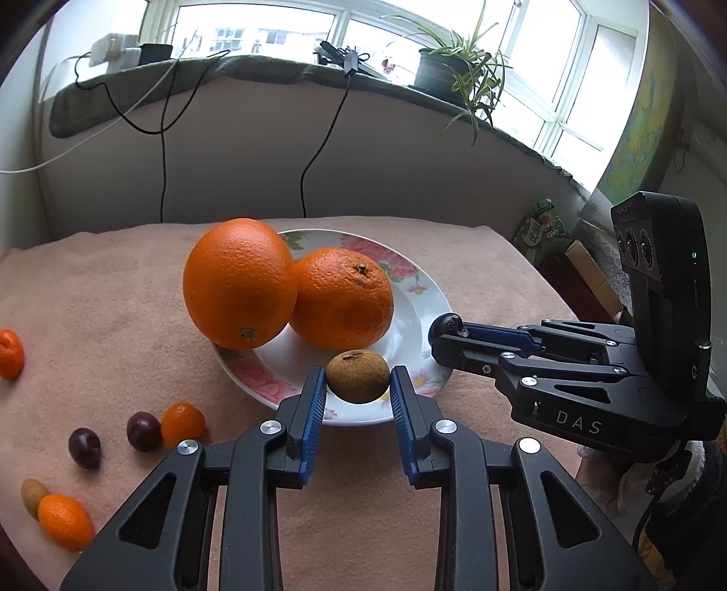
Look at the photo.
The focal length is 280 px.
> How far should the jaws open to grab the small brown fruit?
1.1 inches.
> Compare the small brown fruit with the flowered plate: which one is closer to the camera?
The small brown fruit.
